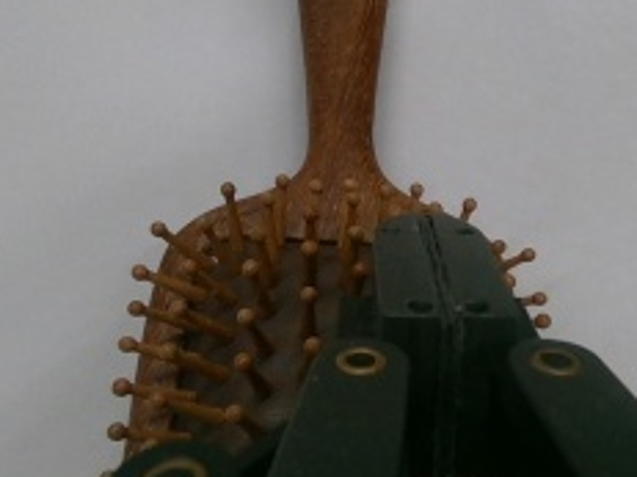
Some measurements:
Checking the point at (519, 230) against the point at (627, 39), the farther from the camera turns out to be the point at (627, 39).
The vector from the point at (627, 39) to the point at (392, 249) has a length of 5.7 in.
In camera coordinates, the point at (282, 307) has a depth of 4.5 in.
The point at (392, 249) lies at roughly 3.8 in from the camera.
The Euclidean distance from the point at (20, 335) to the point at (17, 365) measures 0.3 in.
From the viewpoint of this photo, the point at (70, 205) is 6.8 in away.
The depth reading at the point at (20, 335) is 6.1 in.
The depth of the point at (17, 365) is 5.9 in.
